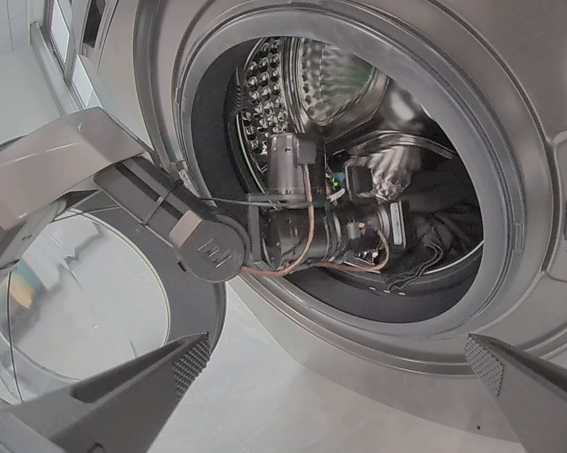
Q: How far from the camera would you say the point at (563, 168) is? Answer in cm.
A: 8.0 centimeters.
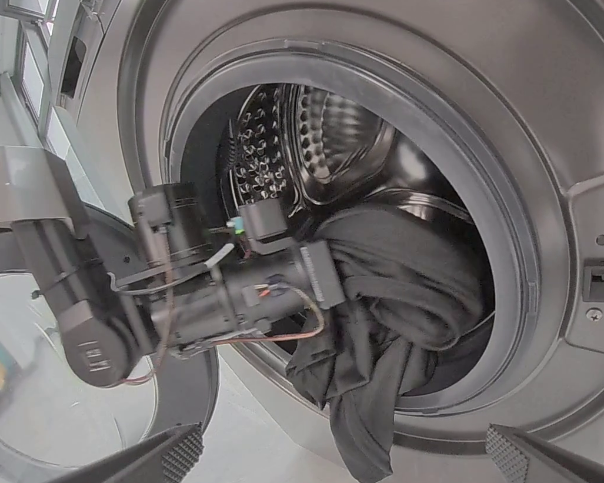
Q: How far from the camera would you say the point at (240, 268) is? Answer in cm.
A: 21.8 centimeters.
